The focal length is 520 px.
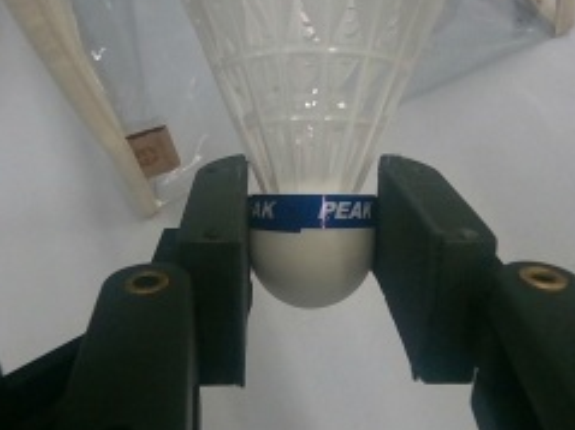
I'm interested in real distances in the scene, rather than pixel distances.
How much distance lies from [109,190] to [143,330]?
0.728 feet

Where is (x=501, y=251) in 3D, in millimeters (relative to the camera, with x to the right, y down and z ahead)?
(100, 17, 246)

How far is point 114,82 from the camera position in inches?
11.54

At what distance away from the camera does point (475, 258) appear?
7.6 centimetres

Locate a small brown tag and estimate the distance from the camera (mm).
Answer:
(155,147), 223 mm

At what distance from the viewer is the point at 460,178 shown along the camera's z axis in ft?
0.85

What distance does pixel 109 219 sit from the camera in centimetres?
26.5

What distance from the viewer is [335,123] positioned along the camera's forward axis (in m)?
0.08

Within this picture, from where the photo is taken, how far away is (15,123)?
11.35 inches

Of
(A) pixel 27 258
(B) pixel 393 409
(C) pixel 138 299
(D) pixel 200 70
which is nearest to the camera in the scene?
(C) pixel 138 299

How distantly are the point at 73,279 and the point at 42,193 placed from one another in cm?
5.3

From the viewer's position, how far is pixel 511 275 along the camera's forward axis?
74 mm

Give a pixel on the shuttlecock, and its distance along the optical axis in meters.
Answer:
(313, 248), 0.086 meters

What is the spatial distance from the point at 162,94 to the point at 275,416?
17.8cm

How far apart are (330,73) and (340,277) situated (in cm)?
3.4

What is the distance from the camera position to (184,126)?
11.01 inches

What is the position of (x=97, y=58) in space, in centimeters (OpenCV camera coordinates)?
(-11.0, -9.1, 29.8)

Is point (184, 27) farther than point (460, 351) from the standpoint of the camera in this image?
Yes

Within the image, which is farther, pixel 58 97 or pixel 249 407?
pixel 58 97
